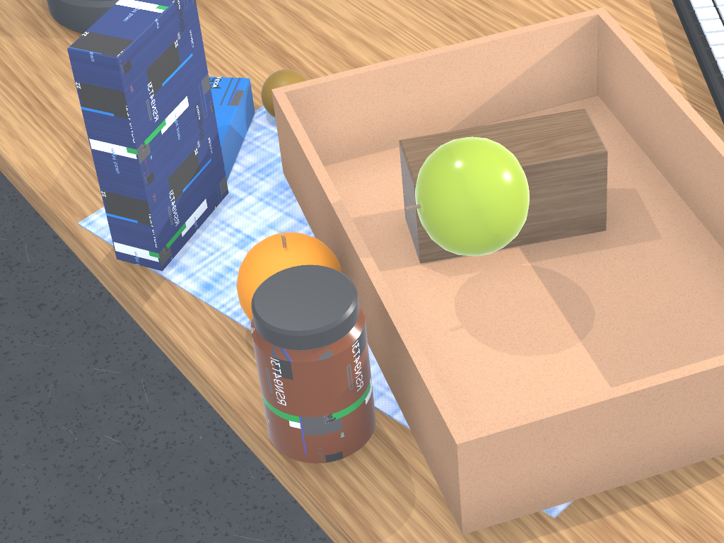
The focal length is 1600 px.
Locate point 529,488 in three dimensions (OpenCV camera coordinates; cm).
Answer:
(9.6, 12.4, 91.6)

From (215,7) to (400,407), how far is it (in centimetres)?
53.2

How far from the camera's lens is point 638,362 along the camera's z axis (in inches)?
39.93

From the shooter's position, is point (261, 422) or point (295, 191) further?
point (295, 191)

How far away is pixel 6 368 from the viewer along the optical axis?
2.24m

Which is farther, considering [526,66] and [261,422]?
[526,66]

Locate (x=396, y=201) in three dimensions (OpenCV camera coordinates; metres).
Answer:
(0.025, -0.051, 1.162)

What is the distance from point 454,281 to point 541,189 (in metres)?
0.09

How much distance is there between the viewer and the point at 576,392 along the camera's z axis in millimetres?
998

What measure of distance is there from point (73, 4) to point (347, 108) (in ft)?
1.04

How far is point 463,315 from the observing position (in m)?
1.06

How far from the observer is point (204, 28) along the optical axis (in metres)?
1.38

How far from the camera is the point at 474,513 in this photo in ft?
3.00

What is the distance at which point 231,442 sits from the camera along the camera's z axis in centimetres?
209.1

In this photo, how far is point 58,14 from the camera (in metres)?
1.39

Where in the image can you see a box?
(150, 126)

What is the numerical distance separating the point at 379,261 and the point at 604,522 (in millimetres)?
273

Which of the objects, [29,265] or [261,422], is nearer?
[261,422]
